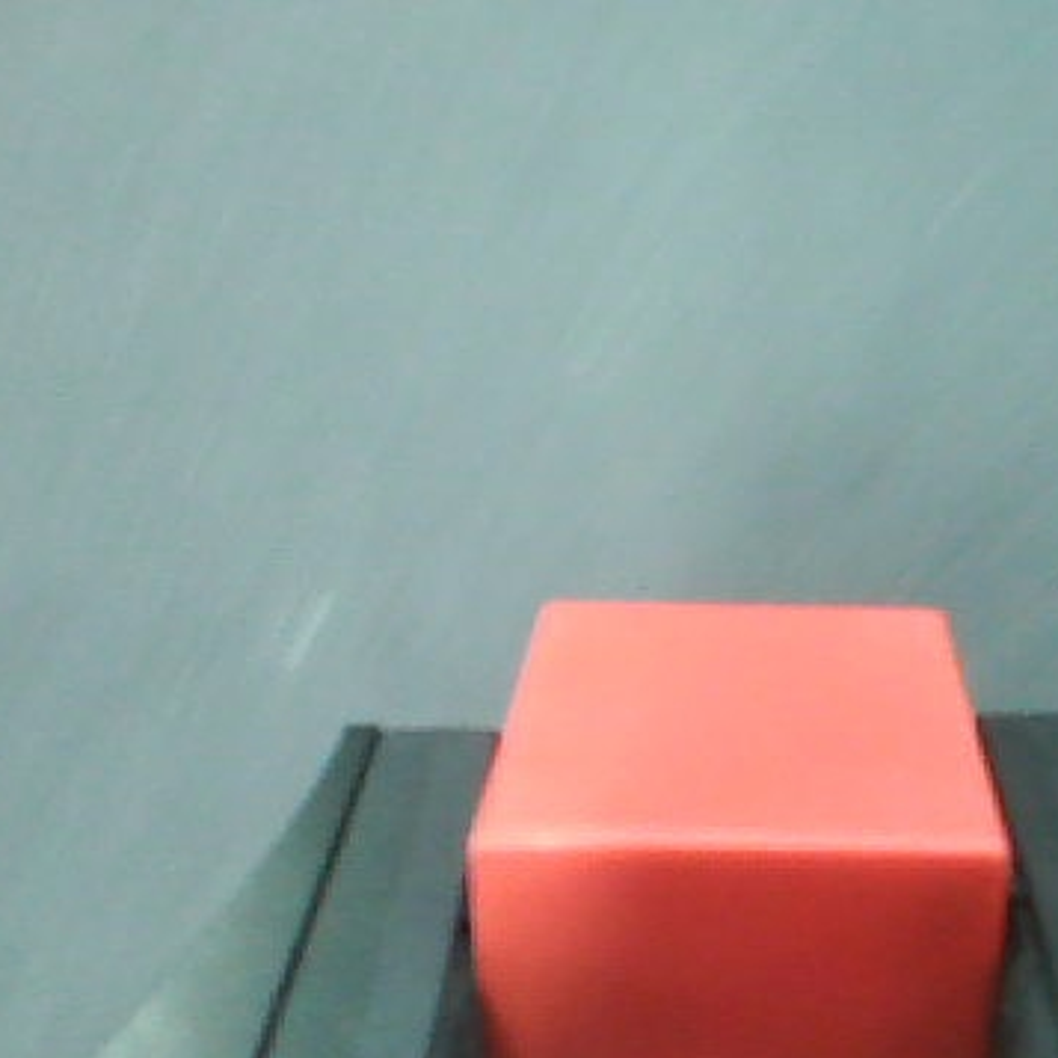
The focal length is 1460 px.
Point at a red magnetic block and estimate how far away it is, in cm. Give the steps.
Location: (742, 849)
Edge pixels: (472, 892), (1006, 892)
Span in pixels = 1006 − 472 = 534 px
Real span ≈ 3.3 cm
Depth = focal length × real span / span in pixels = 1460 × 3.3 / 534 = 9.0 cm
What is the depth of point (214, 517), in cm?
26.4
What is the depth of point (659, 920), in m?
0.091
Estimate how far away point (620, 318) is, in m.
0.273
